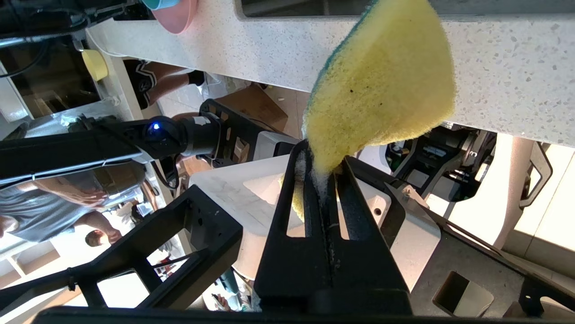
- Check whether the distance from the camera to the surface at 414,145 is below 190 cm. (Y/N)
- Y
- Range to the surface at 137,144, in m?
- 0.508 m
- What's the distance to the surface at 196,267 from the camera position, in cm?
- 25.9 cm
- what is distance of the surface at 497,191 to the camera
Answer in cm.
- 90.0 cm
